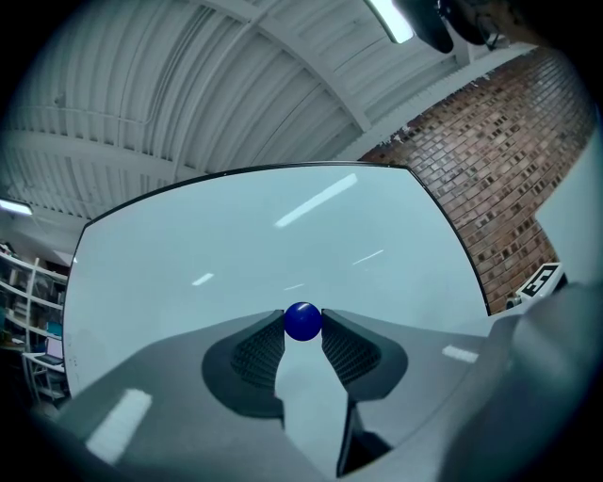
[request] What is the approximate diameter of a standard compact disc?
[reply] A standard compact disc is approximately 12 centimetres in diameter.
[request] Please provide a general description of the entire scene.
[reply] A gripper with dark, ridged fingers holds a shiny blue ball in front of a large whiteboard. Behind the board are a brick wall and a white, ridged ceiling with bright lights. Shelves holding various items are visible at the left.
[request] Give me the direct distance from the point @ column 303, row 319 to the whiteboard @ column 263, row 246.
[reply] ~13.4 centimeters.
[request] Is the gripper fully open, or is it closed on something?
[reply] Closed on an object
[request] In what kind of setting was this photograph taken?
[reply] An indoor room with a whiteboard
